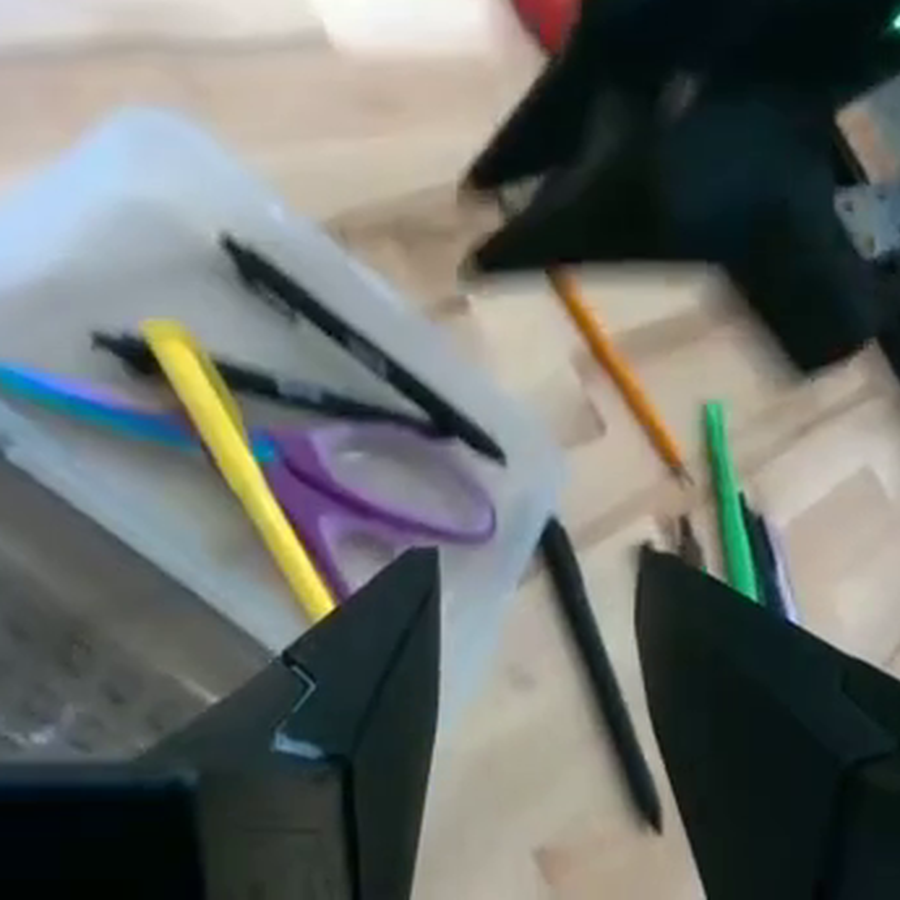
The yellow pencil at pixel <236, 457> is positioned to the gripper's left.
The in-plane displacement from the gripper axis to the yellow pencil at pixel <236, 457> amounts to 93 millimeters left and 54 millimeters down.
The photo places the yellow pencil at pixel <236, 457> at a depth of 304 millimeters.
